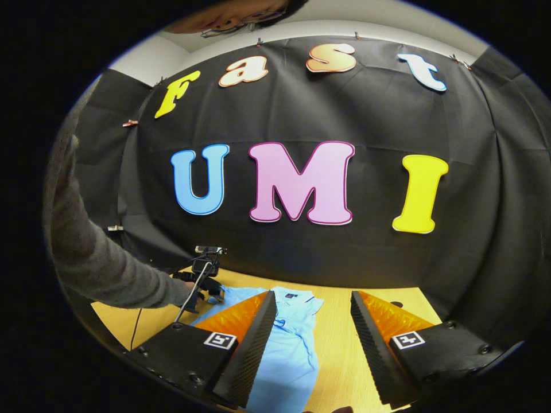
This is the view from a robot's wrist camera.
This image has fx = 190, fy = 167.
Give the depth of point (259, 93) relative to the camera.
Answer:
Approximately 59.2 centimetres
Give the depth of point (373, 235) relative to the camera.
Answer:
Approximately 55.1 centimetres
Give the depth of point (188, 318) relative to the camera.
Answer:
Approximately 44.0 centimetres
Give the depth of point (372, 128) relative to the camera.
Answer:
Approximately 48.9 centimetres
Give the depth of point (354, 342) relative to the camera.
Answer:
Approximately 32.2 centimetres
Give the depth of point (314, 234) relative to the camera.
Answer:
Approximately 61.9 centimetres
